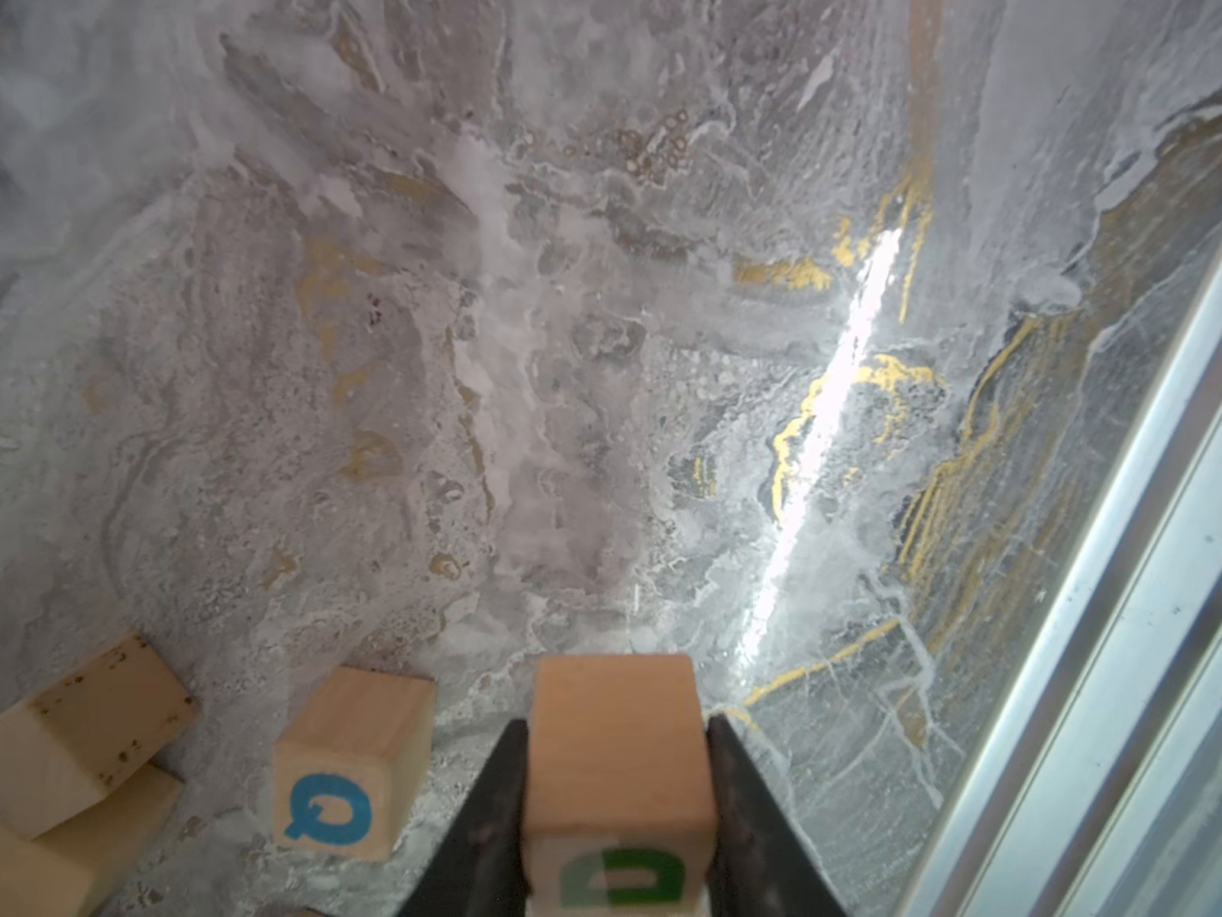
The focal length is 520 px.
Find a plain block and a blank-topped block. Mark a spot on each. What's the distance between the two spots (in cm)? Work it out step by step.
Plain block: at (618, 791), depth ≈ 7.7 cm
Blank-topped block: at (353, 753), depth ≈ 12.6 cm
Offset across the image ≈ 6.8 cm
Depth offset = 12.6 − 7.7 = 4.9 cm
Total distance = √(offset across the image² + depth offset²) = √(6.8² + 4.9²) = 8.4 cm
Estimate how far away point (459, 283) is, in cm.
12.8
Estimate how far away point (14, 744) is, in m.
0.125
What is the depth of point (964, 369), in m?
0.129
